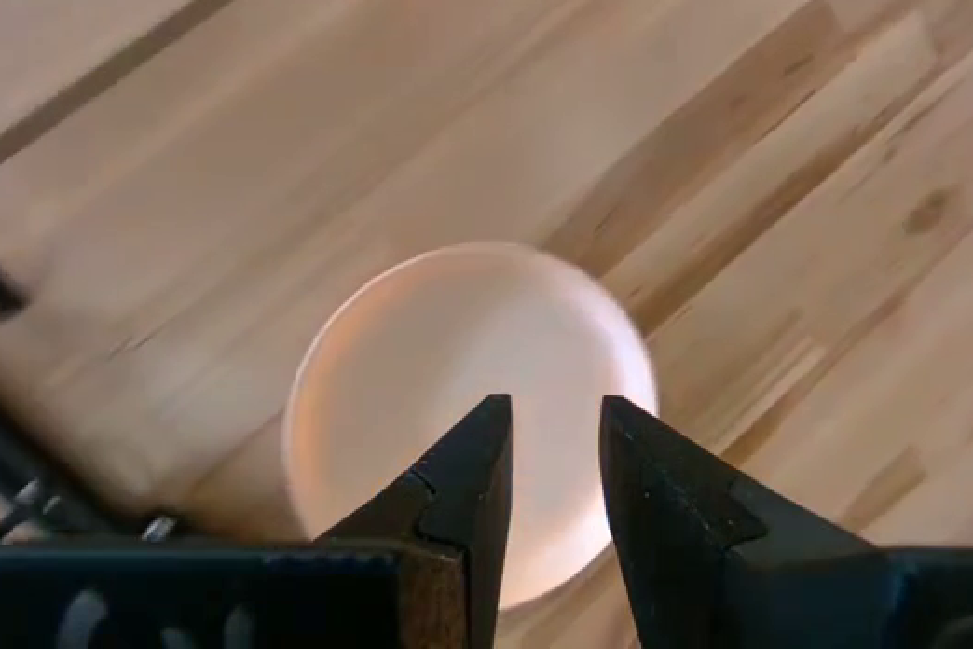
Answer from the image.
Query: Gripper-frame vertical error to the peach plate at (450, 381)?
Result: Down 8.0 cm
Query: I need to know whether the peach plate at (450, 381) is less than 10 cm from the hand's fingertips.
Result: No
